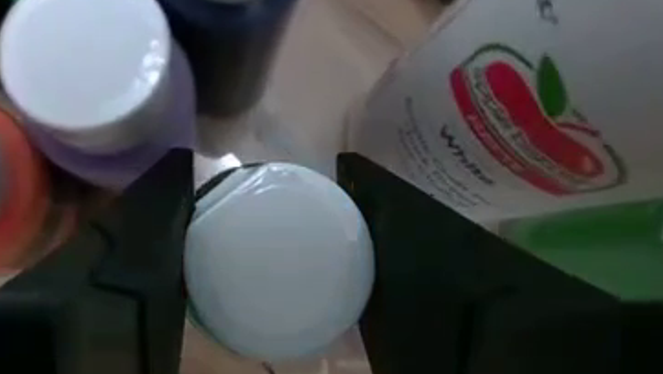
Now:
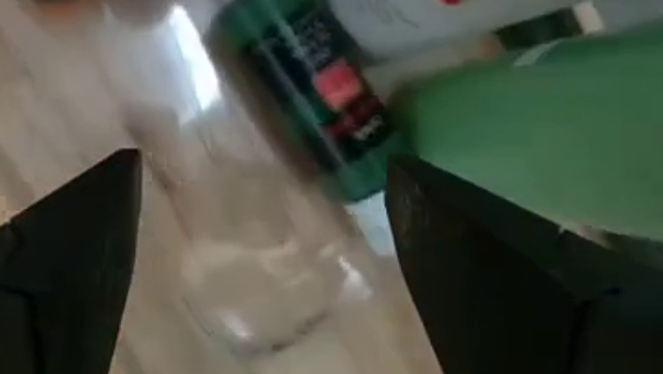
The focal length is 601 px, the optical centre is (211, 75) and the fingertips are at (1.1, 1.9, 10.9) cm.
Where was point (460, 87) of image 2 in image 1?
[586, 252]
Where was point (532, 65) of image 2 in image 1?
out of view
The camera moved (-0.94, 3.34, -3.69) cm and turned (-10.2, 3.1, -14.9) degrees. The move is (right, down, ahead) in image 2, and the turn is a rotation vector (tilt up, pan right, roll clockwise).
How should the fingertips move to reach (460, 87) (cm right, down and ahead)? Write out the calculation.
Same point in image 1: (586, 252)
Lens distortion: small
Corrected for the turn = (586, 252) rotated by (10.2, -3.1, 14.9) degrees = (487, 217)
Parallax in y = 217 - 87 = 130 px
Pixels from centre = 217 - 75 = 142 px
Depth = (focal length * move down - pixels from centre * move ahead) / parallax = (601 * 3.34 - 142 * (-3.69)) / 130 = (2007.34 - (-523.98)) / 130 = 2531.32 / 130 = 19.5 cm
Right of the camera = (x - centre x) * depth / focal length = (460 - 211) * 19.5 / 601 = 8.1 cm
Down from the camera = (y - centre y) * depth / focal length = (87 - 75) * 19.5 / 601 = 0.4 cm
Offset = (right, down, depth) - fingertips = (8.1, 0.4, 19.5) - (1.1, 1.9, 10.9) = (7.0, -1.5, 8.6) cm
If I closed now, would that point be between the fingertips? no
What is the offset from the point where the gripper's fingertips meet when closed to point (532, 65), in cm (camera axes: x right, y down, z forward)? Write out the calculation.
Same point in image 1: out of view, so can't triangulate
Depth ~ 15.5 cm
Right of the camera = (x - centre x) * depth / focal length = (532 - 211) * 15.5 / 601 = 8.3 cm
Down from the camera = (y - centre y) * depth / focal length = (65 - 75) * 15.5 / 601 = -0.3 cm
Offset = (right, down, depth) - fingertips = (8.3, -0.3, 15.5) - (1.1, 1.9, 10.9) = (7.2, -2.2, 4.6) cm
If I closed now, would that point be between the fingertips? no
